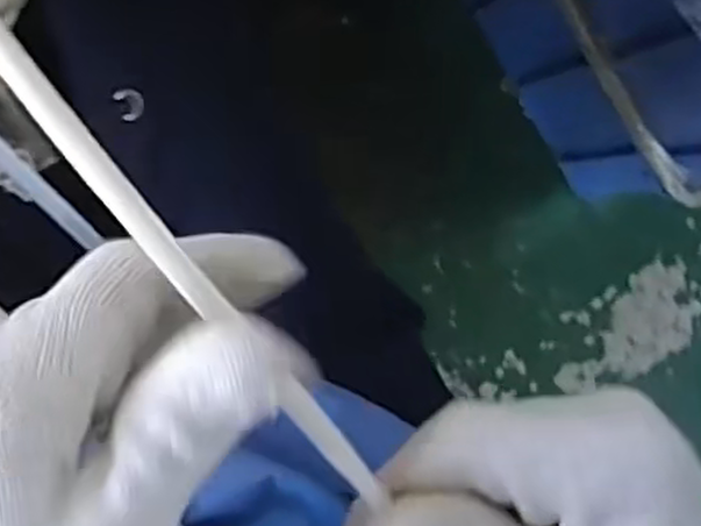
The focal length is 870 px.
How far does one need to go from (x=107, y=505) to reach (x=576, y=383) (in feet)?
3.894

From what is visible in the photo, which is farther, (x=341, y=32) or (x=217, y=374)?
(x=341, y=32)

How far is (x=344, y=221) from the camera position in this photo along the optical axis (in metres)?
1.316

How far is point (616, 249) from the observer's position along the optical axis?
1313 millimetres

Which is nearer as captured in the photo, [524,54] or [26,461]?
[26,461]

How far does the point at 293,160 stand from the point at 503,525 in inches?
44.30

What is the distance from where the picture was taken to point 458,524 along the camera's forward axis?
237 millimetres

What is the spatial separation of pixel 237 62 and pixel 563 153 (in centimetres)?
48.5

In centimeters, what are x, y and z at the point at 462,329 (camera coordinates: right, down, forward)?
(15.0, 9.6, 125.7)

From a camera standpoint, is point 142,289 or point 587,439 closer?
point 142,289

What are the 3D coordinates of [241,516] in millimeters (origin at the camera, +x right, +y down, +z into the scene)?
(-58, 132, 444)

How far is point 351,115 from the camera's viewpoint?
51.34 inches

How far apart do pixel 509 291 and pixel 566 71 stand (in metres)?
0.299

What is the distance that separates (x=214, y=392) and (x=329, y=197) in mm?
1150

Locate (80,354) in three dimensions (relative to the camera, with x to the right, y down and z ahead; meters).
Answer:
(-0.062, 0.021, 0.193)

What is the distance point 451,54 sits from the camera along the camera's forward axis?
48.90 inches

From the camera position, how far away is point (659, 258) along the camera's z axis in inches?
52.75

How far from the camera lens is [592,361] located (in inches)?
51.61

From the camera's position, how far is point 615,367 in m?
1.328

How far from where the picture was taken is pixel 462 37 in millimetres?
1233

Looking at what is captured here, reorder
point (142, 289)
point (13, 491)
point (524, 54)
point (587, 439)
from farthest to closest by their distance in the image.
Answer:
point (524, 54)
point (587, 439)
point (142, 289)
point (13, 491)

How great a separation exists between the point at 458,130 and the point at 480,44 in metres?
0.115

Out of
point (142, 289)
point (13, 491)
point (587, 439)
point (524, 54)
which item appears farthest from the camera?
point (524, 54)
